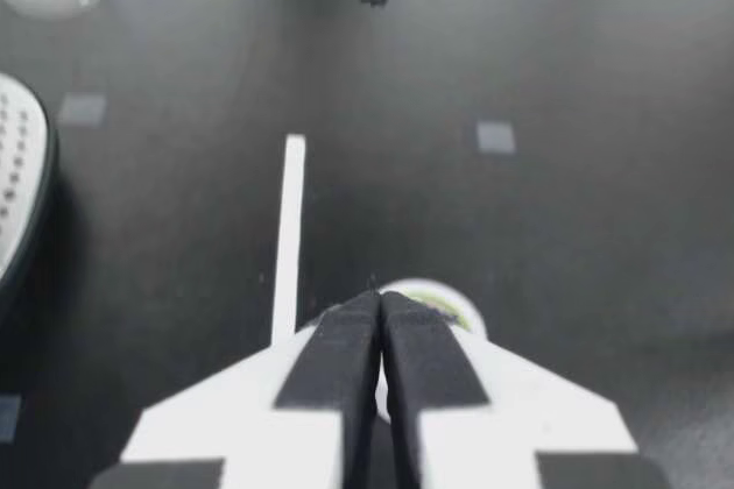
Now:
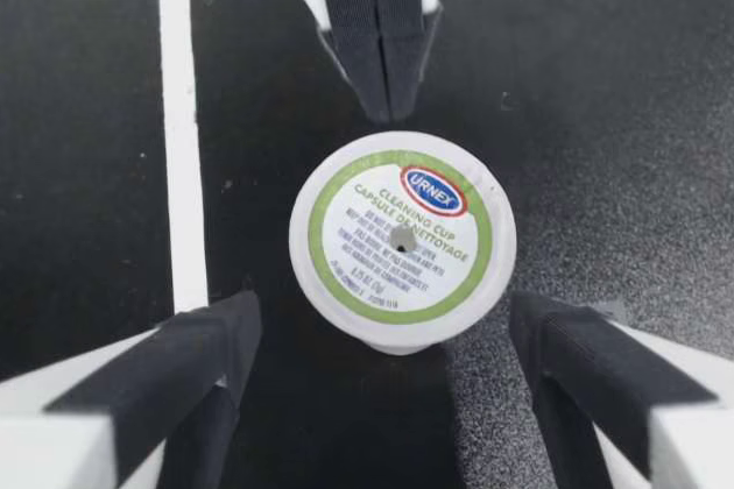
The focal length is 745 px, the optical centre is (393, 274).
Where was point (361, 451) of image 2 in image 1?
[380, 469]
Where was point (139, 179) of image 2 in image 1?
[258, 289]
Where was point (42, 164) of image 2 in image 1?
[198, 272]
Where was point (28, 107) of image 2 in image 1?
[194, 239]
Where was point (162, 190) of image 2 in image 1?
[271, 297]
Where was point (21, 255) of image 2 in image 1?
[178, 323]
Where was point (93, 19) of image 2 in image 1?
[241, 194]
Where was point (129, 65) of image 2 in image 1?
[260, 224]
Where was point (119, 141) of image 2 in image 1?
[248, 266]
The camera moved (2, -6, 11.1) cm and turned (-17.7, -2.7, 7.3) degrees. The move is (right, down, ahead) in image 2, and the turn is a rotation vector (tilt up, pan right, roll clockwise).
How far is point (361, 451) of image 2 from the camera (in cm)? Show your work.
In image 1: (380, 469)
Lens distortion: small
With the camera's turn undone = (380, 469) rotated by (17.7, 2.7, -7.3) degrees = (425, 233)
Parallax in y = 233 − 451 = -218 px
Pixels from centre = 233 − 274 = -41 px
Depth = (focal length × move down − pixels from centre × move ahead) / parallax = (745 × (-6) − (-41) × 11.1) / (-218) = (-4470 − (-455.1)) / (-218) = -4014.9 / (-218) = 18.4 cm
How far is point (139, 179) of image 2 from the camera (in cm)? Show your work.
In image 1: (258, 289)
Lens distortion: small
With the camera's turn undone = (258, 289) rotated by (17.7, 2.7, -7.3) degrees = (278, 70)
Parallax in x = 278 − 139 = 139 px
Pixels from centre = 278 − 393 = -115 px
Depth = (focal length × move right − pixels from centre × move ahead) / parallax = (745 × 2 − (-115) × 11.1) / 139 = (1490 − (-1276.5)) / 139 = 2766.5 / 139 = 19.9 cm
